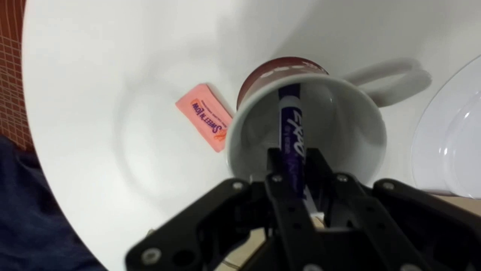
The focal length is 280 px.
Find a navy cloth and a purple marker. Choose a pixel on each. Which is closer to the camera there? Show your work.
Navy cloth: pixel (42, 245), depth ≈ 60.2 cm
Purple marker: pixel (291, 133), depth ≈ 17.6 cm
Depths: 17.6 < 60.2
Closer: purple marker
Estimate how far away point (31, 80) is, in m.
0.251
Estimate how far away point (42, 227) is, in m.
0.584
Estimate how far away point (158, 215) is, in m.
0.305
